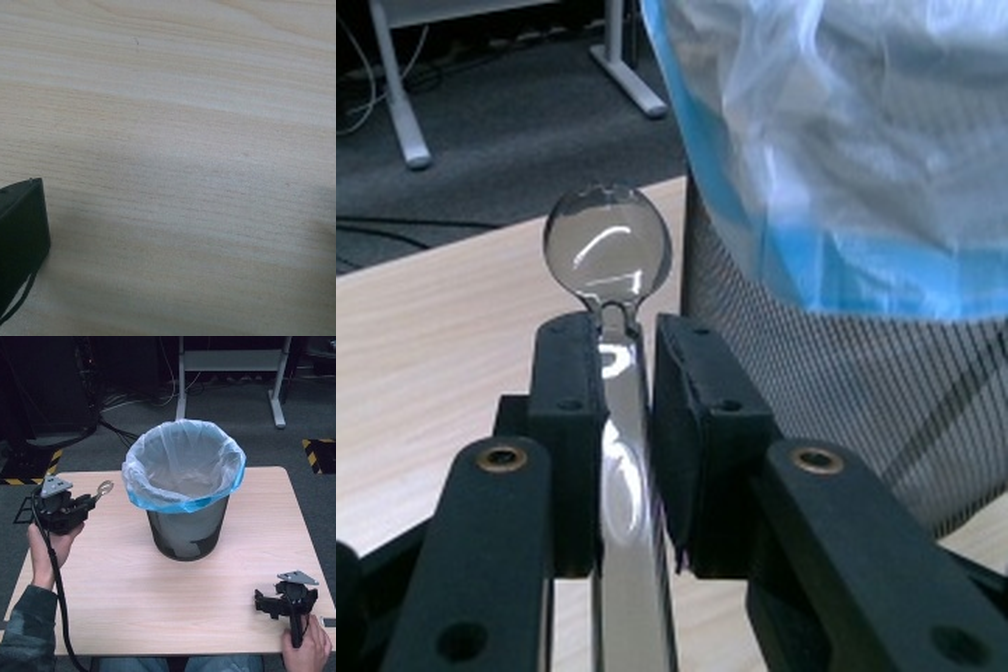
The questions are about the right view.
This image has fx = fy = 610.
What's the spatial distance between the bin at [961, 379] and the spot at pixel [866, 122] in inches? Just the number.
4.2
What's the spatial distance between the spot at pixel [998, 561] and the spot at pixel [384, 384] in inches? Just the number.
15.0
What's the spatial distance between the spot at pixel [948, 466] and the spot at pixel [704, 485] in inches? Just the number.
8.6
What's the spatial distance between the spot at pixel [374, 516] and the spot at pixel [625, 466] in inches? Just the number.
11.9
